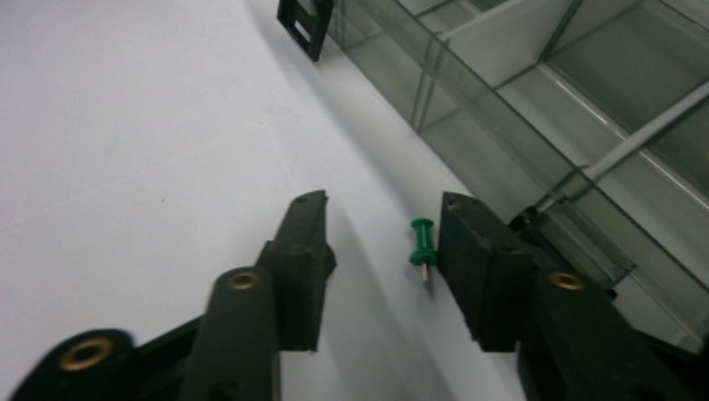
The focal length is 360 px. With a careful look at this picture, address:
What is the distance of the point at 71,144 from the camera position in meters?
0.13

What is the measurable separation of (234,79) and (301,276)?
103 mm

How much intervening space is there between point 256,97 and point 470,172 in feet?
0.27

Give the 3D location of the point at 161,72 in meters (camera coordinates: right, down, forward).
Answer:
(-0.076, -0.050, 0.142)

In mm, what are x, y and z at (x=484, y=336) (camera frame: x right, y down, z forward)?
(25, 27, 71)

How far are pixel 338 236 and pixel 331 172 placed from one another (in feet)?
0.07

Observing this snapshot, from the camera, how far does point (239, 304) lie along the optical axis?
0.189 ft

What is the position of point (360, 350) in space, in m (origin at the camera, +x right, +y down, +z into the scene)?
(0.002, 0.042, 0.101)

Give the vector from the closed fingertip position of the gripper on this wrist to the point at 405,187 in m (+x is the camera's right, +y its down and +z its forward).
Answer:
(0.008, -0.011, 0.010)

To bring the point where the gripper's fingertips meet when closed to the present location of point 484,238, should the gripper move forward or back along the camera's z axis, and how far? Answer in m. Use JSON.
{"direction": "back", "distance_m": 0.042}

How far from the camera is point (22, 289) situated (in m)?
0.11

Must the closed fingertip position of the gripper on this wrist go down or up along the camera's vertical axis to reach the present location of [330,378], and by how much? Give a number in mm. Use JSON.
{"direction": "down", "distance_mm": 42}

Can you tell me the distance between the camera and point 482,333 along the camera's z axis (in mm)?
71

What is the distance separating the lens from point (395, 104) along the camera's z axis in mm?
132

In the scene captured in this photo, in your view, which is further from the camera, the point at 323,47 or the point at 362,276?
the point at 323,47

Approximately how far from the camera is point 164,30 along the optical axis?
152mm

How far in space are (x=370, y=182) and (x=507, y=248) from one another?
0.202ft

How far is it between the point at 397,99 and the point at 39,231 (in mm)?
125

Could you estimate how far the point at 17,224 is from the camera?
115mm

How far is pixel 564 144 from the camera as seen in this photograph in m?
0.13

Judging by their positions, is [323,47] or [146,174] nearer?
[146,174]

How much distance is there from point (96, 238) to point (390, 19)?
0.368 feet

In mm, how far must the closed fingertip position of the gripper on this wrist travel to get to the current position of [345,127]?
40

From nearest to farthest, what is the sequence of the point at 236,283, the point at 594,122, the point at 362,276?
the point at 236,283 → the point at 362,276 → the point at 594,122

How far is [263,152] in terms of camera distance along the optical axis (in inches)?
5.00

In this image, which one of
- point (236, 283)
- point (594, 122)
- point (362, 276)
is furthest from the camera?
point (594, 122)
